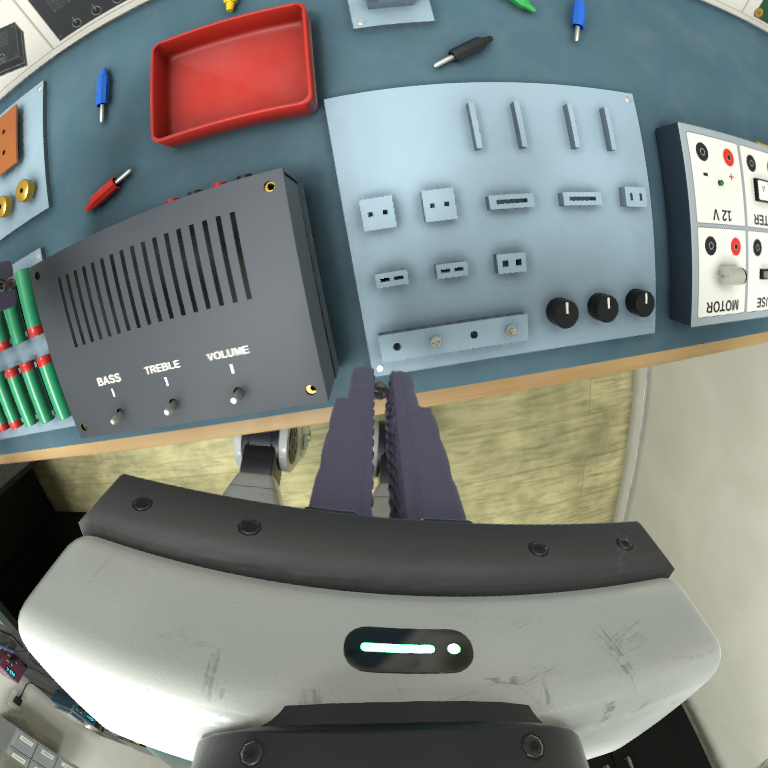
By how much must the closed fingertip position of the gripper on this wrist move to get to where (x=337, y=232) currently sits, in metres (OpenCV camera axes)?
(-0.031, -0.110, 0.051)

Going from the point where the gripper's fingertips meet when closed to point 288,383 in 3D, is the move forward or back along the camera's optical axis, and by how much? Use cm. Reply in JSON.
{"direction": "forward", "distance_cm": 2.1}

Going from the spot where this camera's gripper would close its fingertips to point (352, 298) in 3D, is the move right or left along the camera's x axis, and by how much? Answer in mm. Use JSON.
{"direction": "left", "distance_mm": 21}

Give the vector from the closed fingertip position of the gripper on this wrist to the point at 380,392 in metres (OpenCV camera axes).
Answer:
(0.000, 0.001, 0.000)

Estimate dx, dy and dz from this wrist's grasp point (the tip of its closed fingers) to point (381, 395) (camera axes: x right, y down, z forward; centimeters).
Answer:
(0.1, 0.3, -0.2)

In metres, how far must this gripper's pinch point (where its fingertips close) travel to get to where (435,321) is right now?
0.093

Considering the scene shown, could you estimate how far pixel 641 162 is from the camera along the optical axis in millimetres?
231

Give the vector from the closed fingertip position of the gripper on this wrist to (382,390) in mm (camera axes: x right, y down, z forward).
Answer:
(1, 0, -3)

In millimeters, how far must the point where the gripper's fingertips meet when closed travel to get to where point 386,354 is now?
71

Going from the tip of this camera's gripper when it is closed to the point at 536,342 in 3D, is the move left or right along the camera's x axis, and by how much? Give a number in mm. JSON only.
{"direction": "right", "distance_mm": 121}

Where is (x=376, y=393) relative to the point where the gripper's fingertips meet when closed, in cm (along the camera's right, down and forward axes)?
(-0.2, 0.2, -0.2)

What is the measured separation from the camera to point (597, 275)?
0.265 m

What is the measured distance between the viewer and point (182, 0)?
0.176 meters

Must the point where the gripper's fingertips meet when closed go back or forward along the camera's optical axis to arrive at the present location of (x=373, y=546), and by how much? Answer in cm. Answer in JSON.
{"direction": "back", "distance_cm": 14.0}

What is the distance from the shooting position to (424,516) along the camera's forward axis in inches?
3.72

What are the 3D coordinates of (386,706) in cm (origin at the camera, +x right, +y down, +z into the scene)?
(0.0, 3.8, 3.5)

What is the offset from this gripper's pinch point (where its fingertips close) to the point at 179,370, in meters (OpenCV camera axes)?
(-0.128, -0.012, 0.016)
